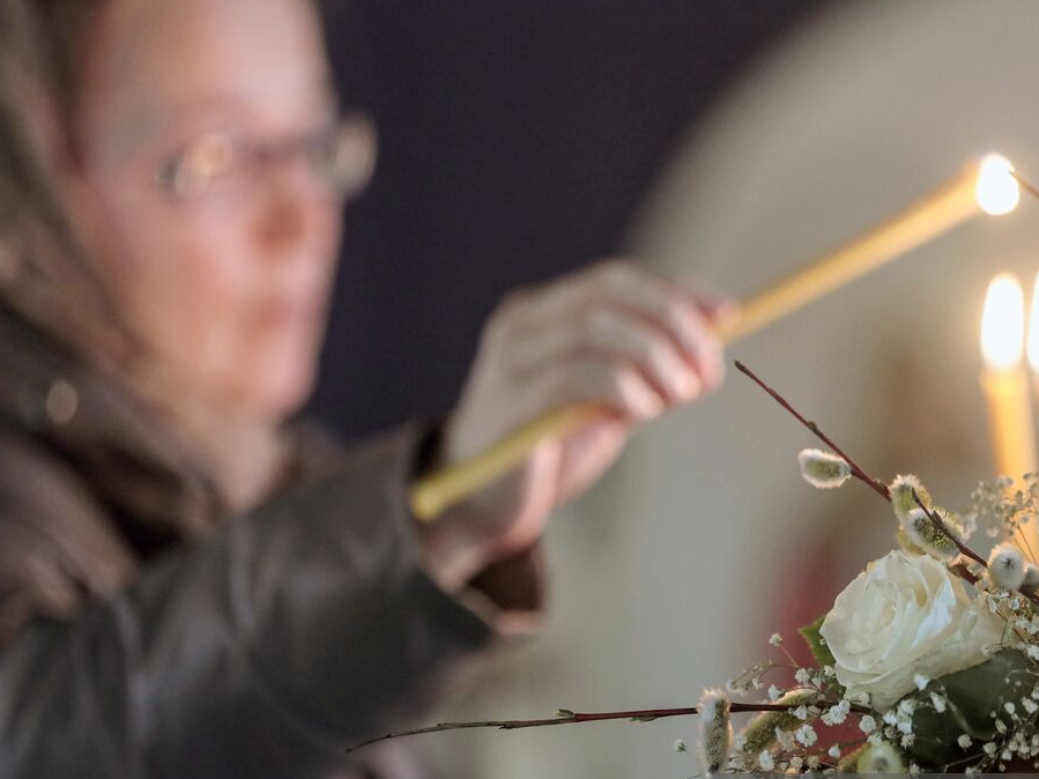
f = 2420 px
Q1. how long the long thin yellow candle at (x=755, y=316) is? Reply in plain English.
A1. Physically, the long thin yellow candle at (x=755, y=316) is about 23.5 cm in length.

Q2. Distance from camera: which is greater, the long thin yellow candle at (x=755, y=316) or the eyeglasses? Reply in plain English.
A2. Depth comparison of the long thin yellow candle at (x=755, y=316) and the eyeglasses: the farther is the eyeglasses.

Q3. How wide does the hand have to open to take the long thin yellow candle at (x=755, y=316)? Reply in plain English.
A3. A gripper closing on the long thin yellow candle at (x=755, y=316) needs an opening of about 1.0 cm.

